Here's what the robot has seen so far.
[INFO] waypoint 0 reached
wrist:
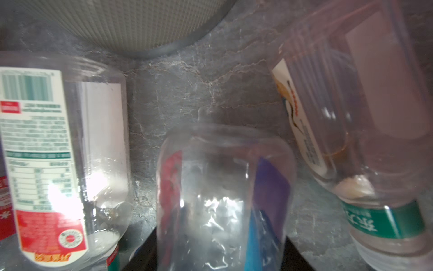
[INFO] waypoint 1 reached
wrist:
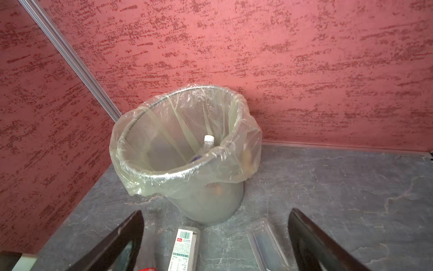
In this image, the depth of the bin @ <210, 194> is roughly 12.8 inches.
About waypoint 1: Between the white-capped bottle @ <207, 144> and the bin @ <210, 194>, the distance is 7.4 inches.
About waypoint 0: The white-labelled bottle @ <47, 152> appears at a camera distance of 3.5 inches.
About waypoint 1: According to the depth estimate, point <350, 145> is 19.6 inches from the camera.
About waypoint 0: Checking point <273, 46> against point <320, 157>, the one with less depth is point <320, 157>.
